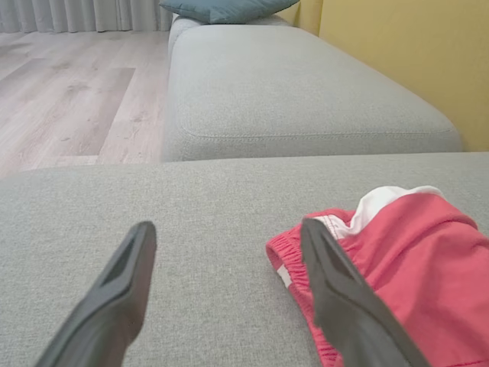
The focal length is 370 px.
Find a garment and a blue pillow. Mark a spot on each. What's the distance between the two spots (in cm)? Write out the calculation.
Garment: pixel (425, 258), depth ~ 22.6 cm
Blue pillow: pixel (234, 1), depth ~ 158.5 cm
Difference across the image ~ 88.5 cm
Depth difference = 158.5 - 22.6 = 135.9 cm
Distance = sqrt(difference across the image**2 + depth difference**2) = sqrt(88.5**2 + 135.9**2) = 162.2 cm
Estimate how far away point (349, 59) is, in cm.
104.5
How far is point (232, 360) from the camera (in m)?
0.235
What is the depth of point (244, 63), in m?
0.916
